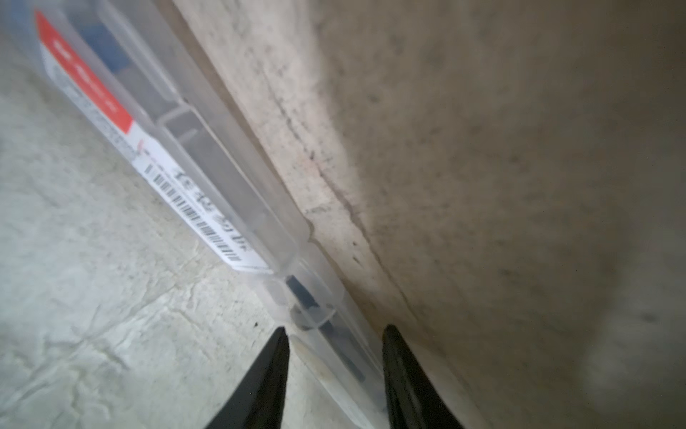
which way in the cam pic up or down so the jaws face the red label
Up.
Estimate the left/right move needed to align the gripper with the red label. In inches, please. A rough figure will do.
I'd say 3 inches to the left.
